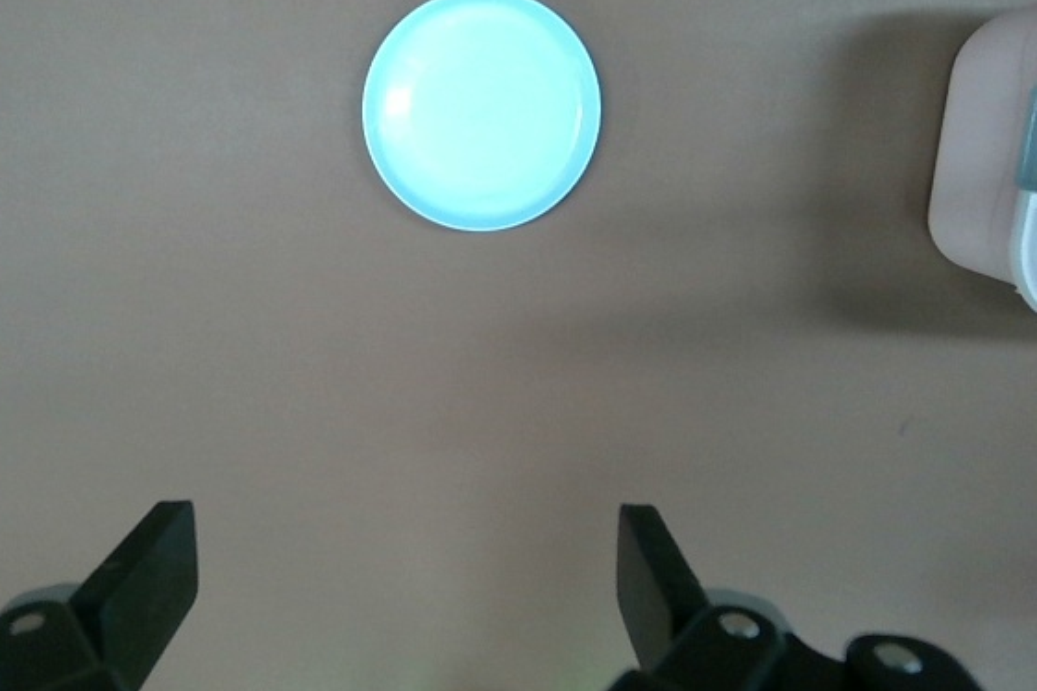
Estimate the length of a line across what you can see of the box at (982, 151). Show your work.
Physical size ≈ 18.0 cm
Edge pixels: (982, 26), (982, 274)
Size in pixels = 274 - 26 = 248 px
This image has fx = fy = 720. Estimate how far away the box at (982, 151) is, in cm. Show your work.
Distance = focal length * physical size / size in pixels = 720 * 18.0 / 248 = 52.3 cm
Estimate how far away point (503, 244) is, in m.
0.595
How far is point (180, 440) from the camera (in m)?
0.638
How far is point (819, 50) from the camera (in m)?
0.558
